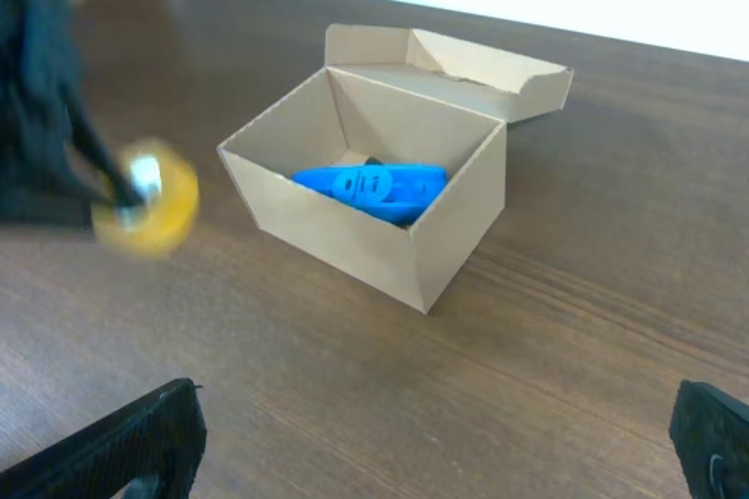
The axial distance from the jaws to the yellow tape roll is 17cm.
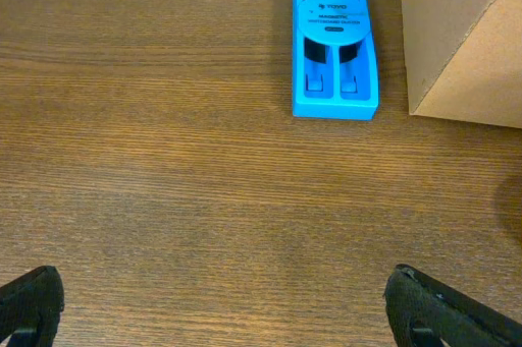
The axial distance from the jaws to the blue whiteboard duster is 16cm.
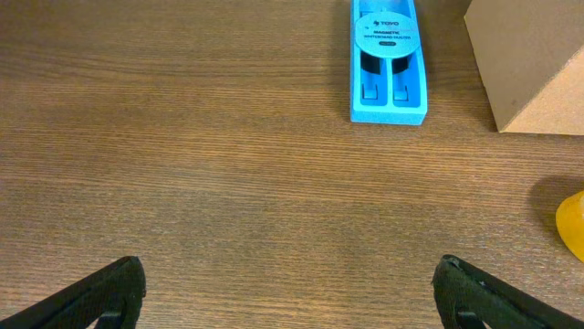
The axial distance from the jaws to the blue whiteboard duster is 16cm.
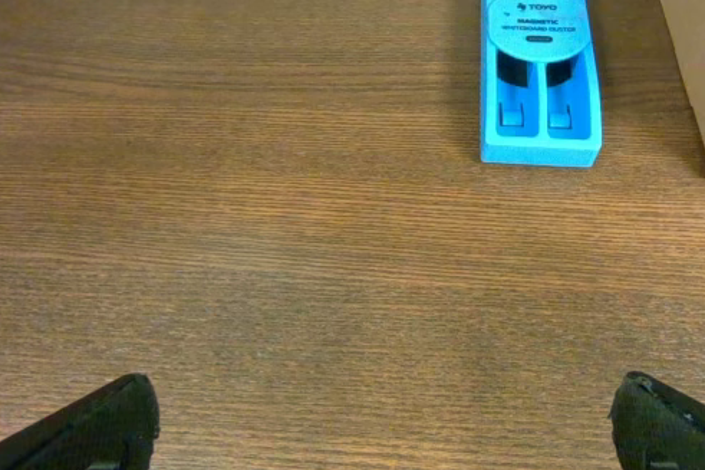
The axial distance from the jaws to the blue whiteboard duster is 16cm.
